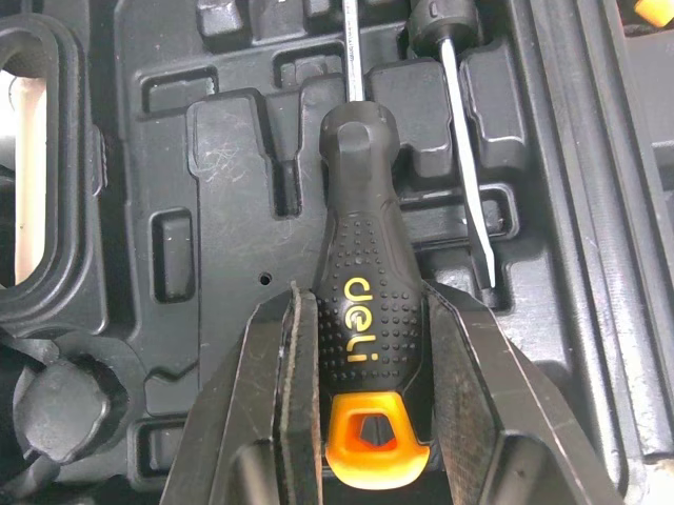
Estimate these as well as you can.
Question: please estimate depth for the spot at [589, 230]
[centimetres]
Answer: 10.0

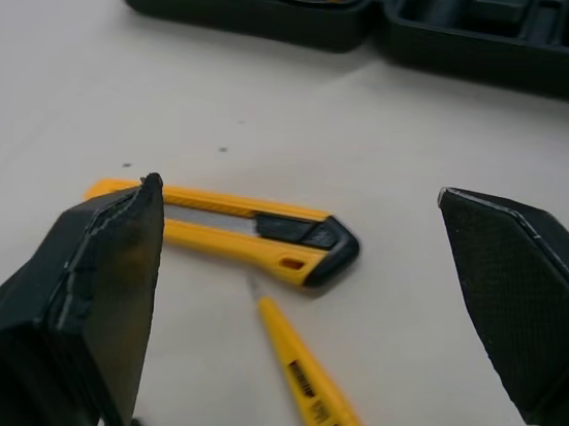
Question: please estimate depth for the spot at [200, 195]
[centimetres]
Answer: 21.5

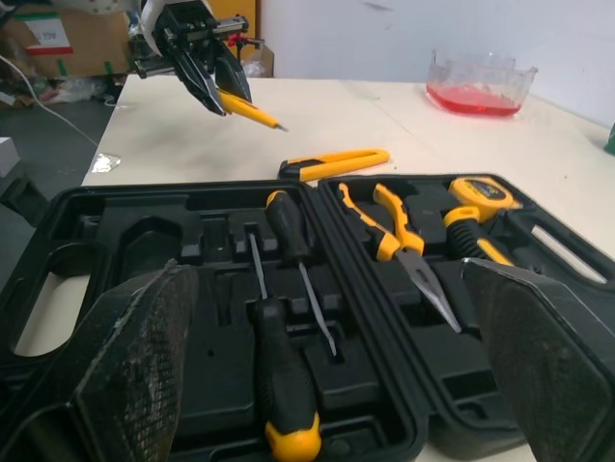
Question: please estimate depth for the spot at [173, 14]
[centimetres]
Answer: 31.8

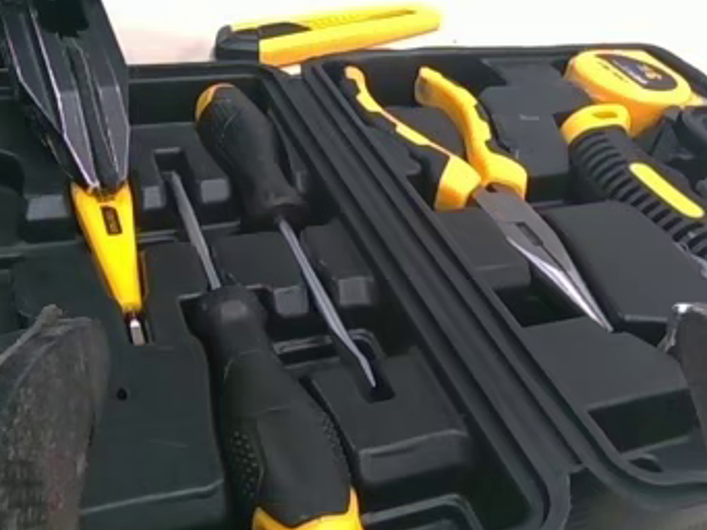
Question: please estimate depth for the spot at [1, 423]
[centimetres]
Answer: 6.7

